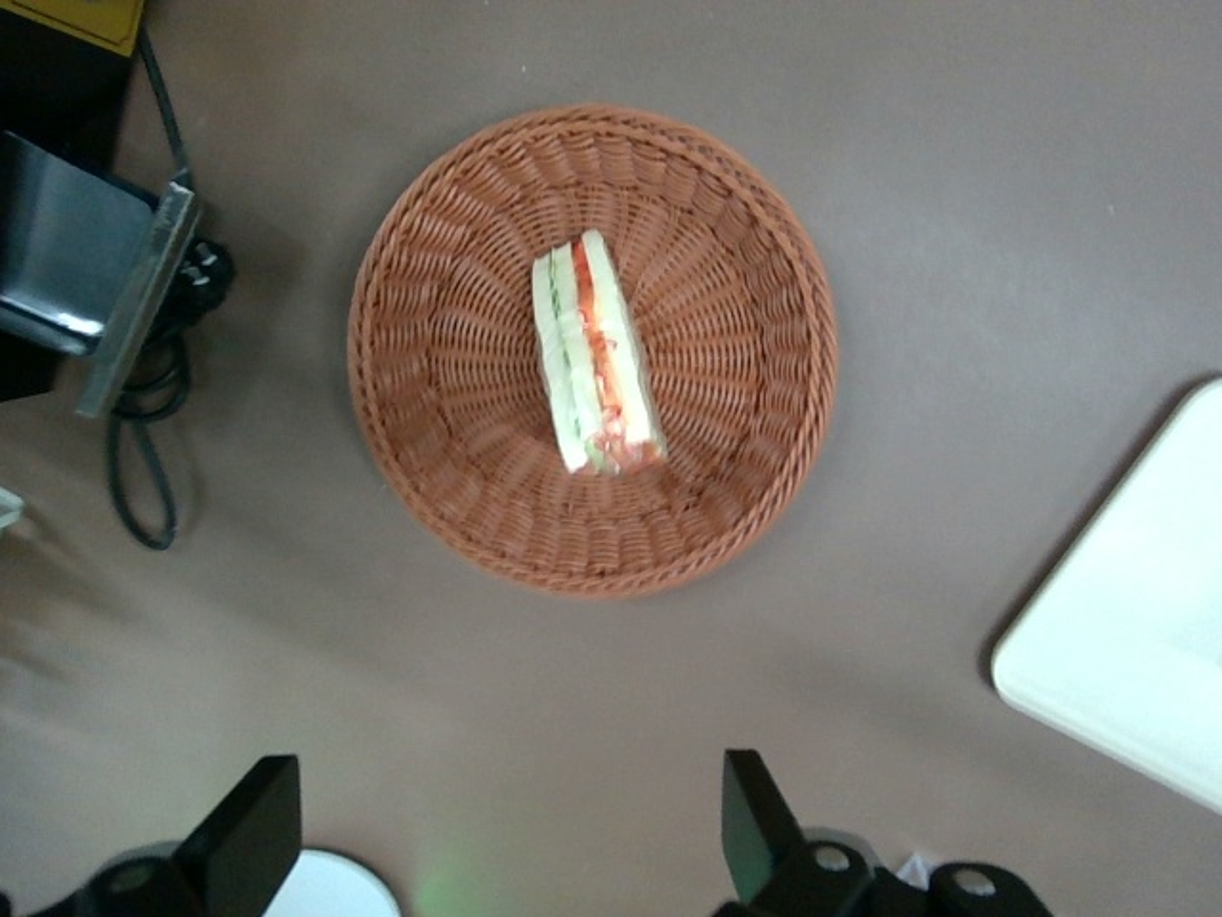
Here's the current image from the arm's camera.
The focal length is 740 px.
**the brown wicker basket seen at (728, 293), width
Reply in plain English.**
The width of the brown wicker basket seen at (728, 293) is 29.1 centimeters.

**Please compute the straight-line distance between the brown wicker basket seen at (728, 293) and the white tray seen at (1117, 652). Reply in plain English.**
The distance separating the brown wicker basket seen at (728, 293) and the white tray seen at (1117, 652) is roughly 38.4 centimeters.

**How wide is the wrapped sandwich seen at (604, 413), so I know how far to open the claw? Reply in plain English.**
The real-world width of the wrapped sandwich seen at (604, 413) is close to 5.5 centimeters.

